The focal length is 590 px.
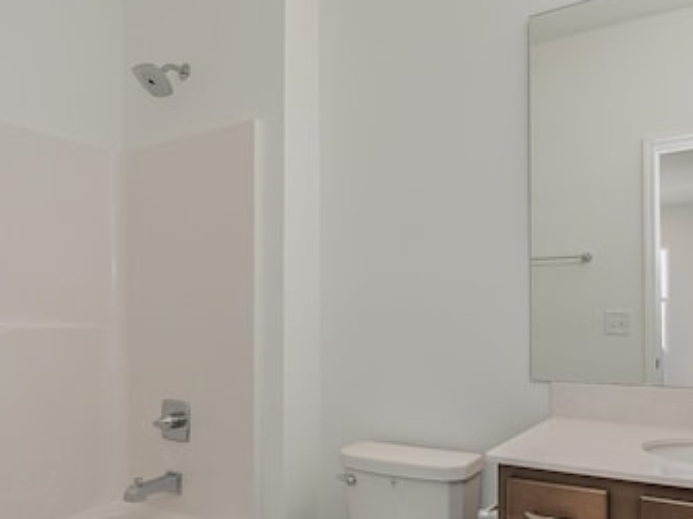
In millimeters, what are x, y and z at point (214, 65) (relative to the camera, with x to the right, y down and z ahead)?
(-485, -708, 2302)

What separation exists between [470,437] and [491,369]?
0.74ft

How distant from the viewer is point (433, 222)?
1.92 m

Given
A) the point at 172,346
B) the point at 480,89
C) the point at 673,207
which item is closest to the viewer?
the point at 673,207

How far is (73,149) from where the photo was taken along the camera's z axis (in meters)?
2.39

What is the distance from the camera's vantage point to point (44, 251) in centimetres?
224

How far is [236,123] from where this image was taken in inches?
85.4

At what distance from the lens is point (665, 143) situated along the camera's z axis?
1.57 metres

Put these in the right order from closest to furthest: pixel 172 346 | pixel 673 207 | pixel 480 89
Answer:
pixel 673 207 → pixel 480 89 → pixel 172 346

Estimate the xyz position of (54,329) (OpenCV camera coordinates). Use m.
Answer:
(-1.07, 0.27, 2.22)

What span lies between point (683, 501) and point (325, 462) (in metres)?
1.31

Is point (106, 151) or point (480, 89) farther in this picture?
point (106, 151)

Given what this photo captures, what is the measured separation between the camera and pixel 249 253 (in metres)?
2.06

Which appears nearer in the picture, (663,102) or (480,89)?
(663,102)

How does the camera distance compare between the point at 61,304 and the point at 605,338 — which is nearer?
the point at 605,338

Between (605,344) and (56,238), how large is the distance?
1.95 metres

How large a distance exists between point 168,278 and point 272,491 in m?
0.90

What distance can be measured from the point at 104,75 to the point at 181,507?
1.75 m

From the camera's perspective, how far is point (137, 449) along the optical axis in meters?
2.34

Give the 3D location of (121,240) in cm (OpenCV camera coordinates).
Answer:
(-92, -7, 250)

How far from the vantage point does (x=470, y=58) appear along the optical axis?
6.21 feet

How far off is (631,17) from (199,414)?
1854 millimetres

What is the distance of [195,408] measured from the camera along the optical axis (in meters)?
2.16
